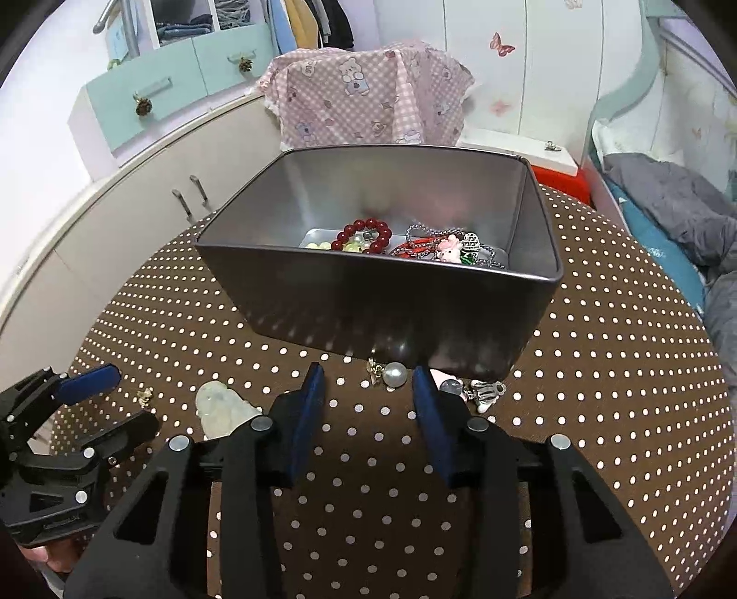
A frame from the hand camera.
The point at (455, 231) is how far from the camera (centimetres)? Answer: approximately 17.1 cm
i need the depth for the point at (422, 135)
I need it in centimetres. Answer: approximately 70.6 cm
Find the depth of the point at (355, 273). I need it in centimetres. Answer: approximately 8.7 cm
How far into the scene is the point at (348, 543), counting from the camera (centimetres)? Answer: approximately 8.1 cm
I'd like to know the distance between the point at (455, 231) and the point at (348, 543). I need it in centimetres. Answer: approximately 17.6 cm
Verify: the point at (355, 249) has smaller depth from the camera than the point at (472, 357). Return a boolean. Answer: false
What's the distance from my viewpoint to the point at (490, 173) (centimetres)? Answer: approximately 13.1 cm
